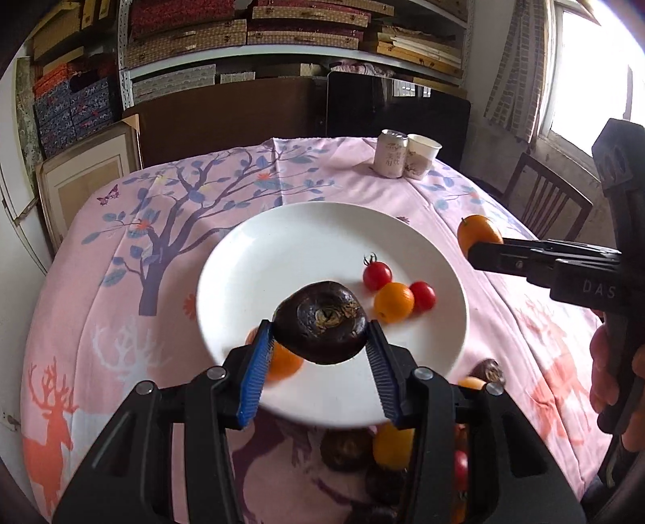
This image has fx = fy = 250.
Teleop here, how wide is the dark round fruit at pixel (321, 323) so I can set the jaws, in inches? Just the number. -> 1.6
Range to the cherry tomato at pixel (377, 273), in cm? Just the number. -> 23.6
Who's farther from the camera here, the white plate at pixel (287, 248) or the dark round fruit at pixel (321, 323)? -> white plate
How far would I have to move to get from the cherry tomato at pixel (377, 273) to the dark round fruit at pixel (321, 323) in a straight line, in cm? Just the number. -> 13.6
